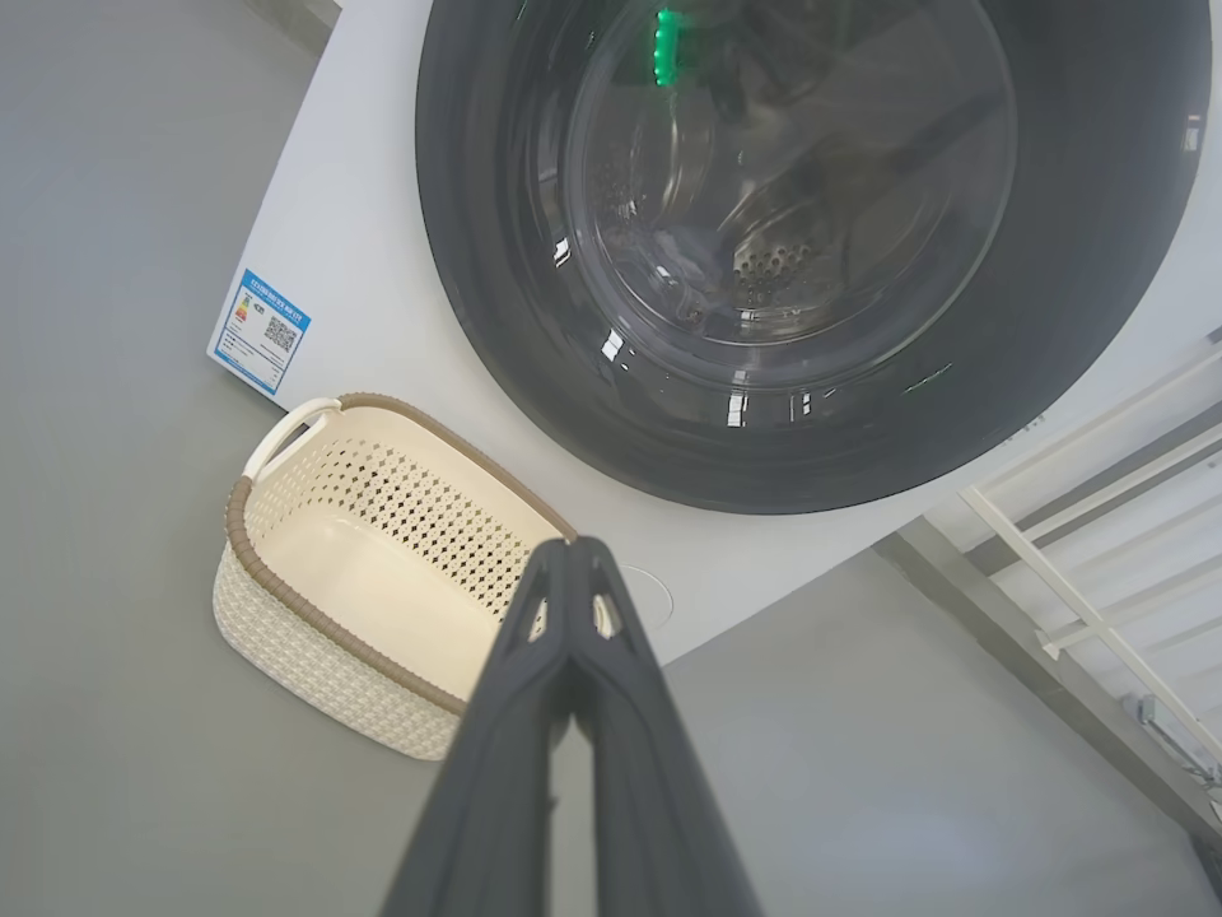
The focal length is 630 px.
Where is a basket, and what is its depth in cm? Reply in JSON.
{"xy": [387, 530], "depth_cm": 56.7}
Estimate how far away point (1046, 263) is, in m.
0.363
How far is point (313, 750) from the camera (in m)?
0.429
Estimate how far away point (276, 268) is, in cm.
48.5
